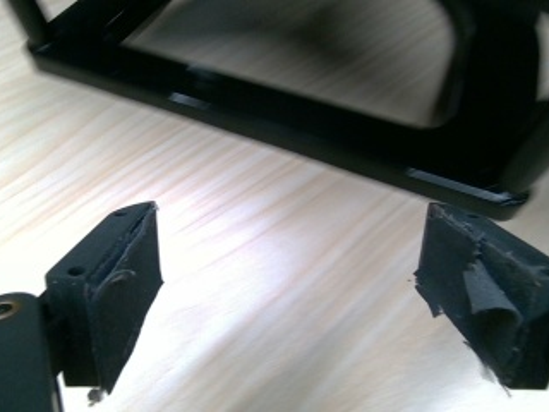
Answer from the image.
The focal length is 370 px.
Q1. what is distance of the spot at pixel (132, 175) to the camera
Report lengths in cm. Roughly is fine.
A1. 17 cm.

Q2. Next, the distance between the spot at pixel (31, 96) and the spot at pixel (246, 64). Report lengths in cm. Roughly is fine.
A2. Roughly 12 cm in a straight line.

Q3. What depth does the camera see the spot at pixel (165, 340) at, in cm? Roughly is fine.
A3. Its depth is about 13 cm.

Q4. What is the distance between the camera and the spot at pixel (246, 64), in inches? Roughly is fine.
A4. 8 in from the camera.

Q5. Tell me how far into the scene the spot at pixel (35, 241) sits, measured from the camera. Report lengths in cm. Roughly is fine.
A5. The depth is 15 cm.

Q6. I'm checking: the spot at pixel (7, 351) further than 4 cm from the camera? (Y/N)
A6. Y.

